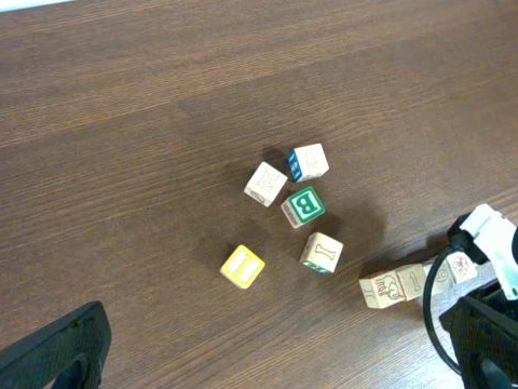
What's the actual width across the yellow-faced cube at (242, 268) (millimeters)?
roughly 29 mm

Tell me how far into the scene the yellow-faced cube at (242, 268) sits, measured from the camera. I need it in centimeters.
Its depth is about 32.1 cm.

